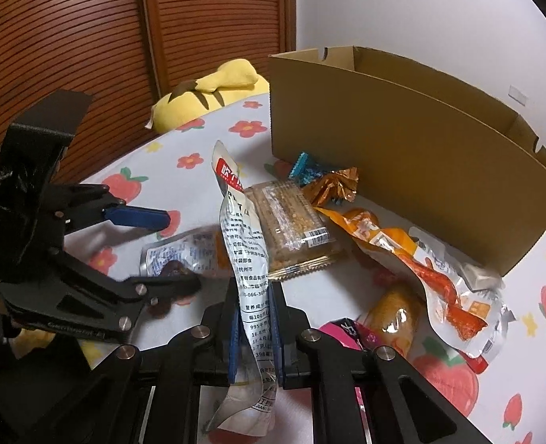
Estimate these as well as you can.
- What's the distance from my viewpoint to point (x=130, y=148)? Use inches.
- 29.1 in
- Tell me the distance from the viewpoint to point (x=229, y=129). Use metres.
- 0.341 m
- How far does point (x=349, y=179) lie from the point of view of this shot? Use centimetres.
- 20.2 cm
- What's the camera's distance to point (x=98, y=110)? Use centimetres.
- 57.1 cm
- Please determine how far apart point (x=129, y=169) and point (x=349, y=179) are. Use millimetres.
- 269 mm
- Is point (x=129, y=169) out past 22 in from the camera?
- nope
